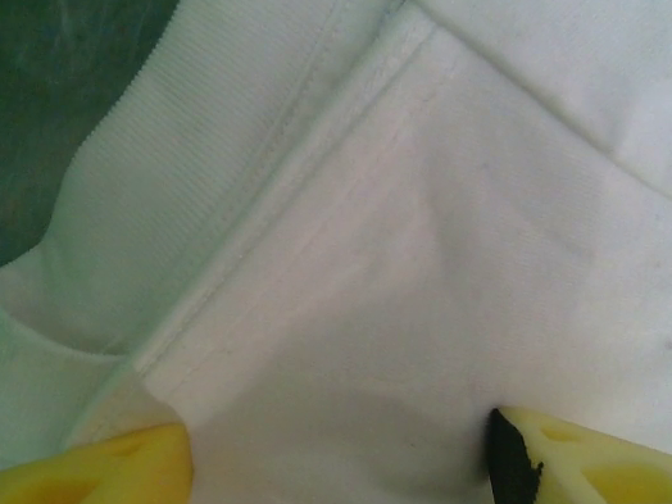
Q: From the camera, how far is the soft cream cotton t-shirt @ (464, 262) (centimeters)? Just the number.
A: 9.9
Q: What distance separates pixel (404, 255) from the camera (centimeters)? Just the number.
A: 9.8
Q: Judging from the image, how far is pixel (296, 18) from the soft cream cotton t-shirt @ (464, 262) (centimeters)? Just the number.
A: 5.5
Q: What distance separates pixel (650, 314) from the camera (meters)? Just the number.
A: 0.096
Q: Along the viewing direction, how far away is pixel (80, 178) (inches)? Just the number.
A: 3.8
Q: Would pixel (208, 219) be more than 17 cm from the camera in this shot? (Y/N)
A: N
